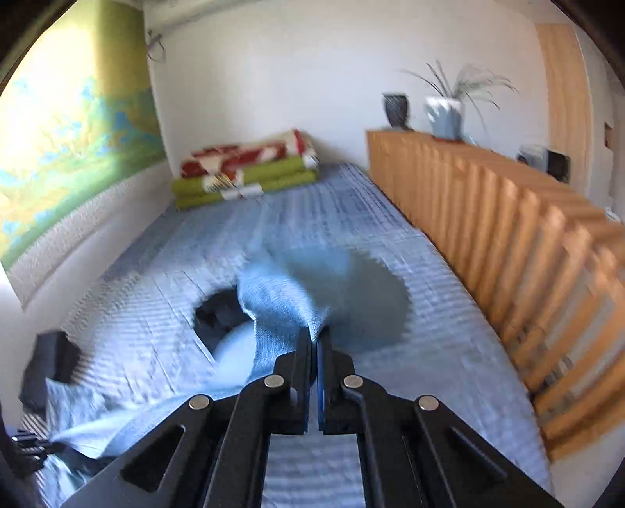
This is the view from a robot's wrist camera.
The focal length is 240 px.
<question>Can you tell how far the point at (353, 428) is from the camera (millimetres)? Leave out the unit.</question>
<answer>67</answer>
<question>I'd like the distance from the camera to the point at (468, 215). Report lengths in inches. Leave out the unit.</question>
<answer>16.1</answer>
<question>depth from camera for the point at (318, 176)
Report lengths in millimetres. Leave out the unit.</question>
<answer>1176</answer>
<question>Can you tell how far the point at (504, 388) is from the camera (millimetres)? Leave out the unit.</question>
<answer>241</answer>
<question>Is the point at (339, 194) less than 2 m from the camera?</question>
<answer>yes</answer>
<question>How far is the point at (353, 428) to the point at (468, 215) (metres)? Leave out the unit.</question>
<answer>0.489</answer>
